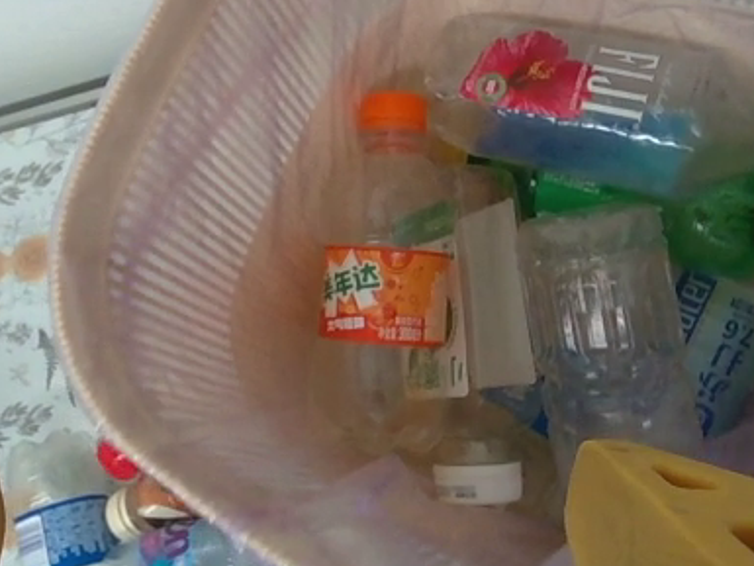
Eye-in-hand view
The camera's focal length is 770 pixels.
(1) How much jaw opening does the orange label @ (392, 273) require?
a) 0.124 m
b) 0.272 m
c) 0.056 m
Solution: c
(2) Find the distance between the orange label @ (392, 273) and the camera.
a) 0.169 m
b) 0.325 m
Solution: b
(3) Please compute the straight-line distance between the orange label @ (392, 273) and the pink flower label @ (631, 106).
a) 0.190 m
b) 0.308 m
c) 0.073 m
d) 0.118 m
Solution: d
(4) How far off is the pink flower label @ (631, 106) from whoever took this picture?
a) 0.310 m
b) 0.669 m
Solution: a
